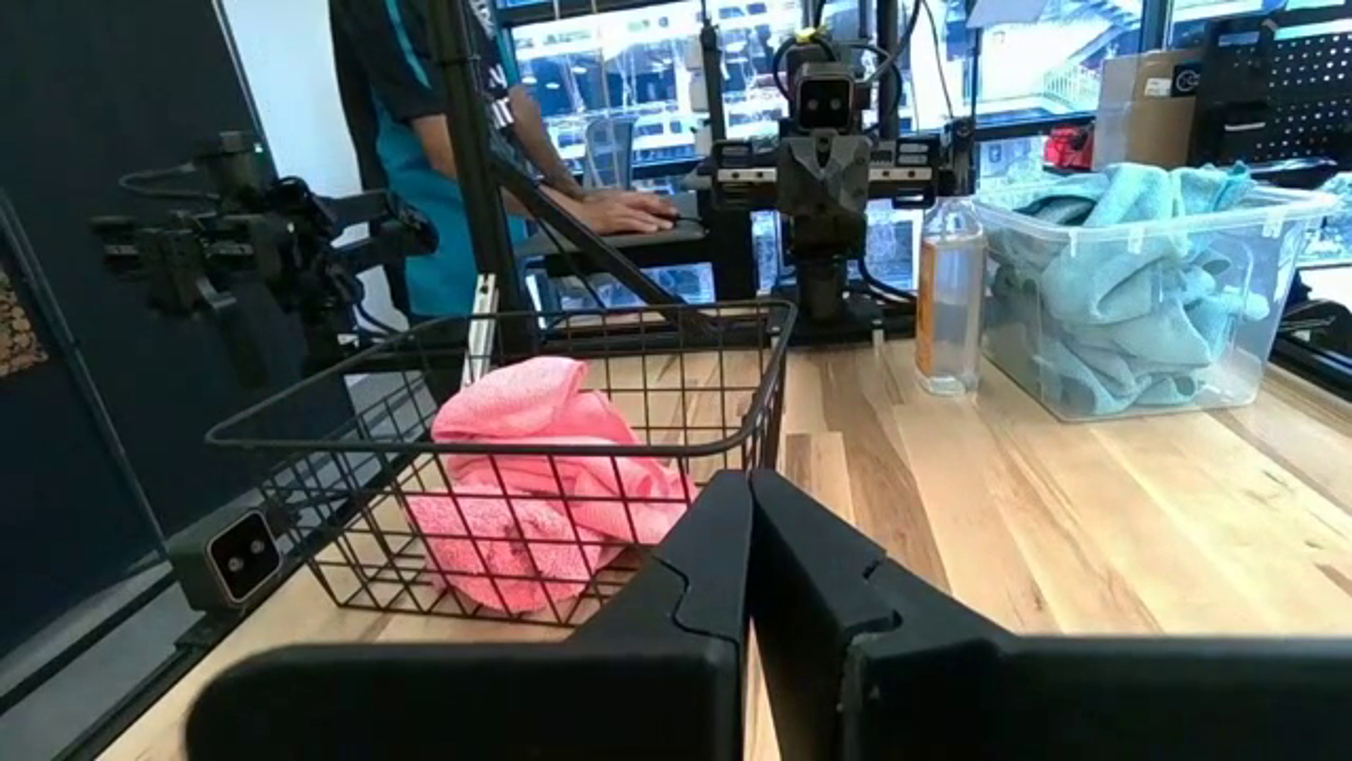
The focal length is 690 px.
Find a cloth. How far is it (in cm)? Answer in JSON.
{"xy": [1120, 316], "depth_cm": 47.0}
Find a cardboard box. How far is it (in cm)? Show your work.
Location: (1148, 96)
Edges: (1099, 104), (1192, 113)
Size in pixels = sqrt((1192 - 1099)^2 + (113 - 104)^2) = 93 px
True size ≈ 27.5 cm
Depth = focal length * true size / size in pixels = 690 * 27.5 / 93 = 204.0 cm
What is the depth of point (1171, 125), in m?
2.019
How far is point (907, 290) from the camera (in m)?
0.777
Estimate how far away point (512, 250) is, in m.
0.774
